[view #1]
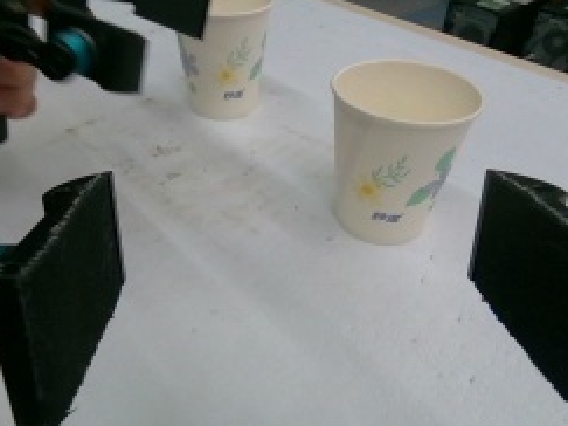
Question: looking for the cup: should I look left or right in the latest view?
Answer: right

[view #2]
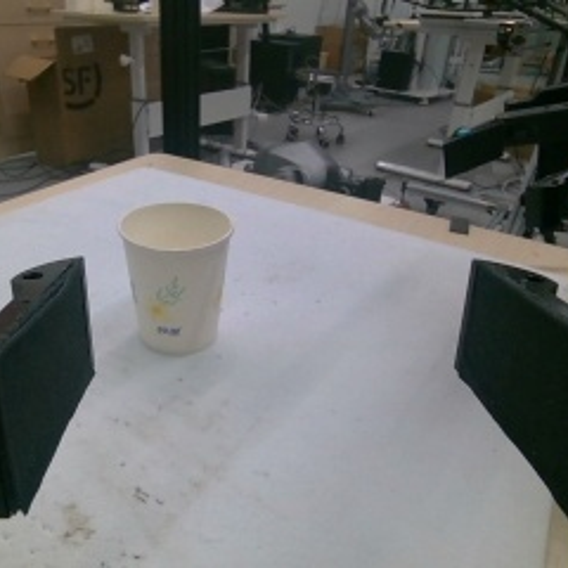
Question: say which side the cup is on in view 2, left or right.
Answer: left

